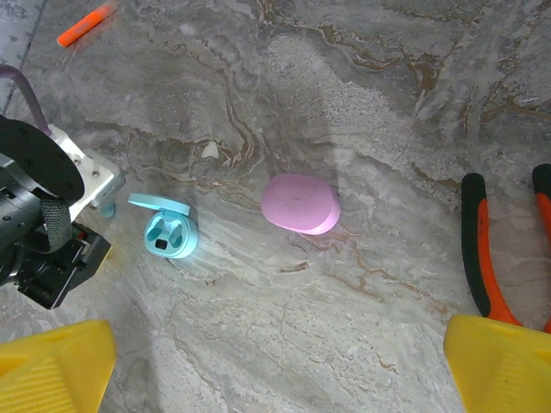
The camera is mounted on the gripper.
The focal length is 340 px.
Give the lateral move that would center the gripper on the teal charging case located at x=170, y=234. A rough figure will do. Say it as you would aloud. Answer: Left: ten centimetres.
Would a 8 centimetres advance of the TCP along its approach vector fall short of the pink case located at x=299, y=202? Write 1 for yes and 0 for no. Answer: 1
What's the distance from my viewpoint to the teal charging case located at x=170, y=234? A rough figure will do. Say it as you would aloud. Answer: Thirty-one centimetres.
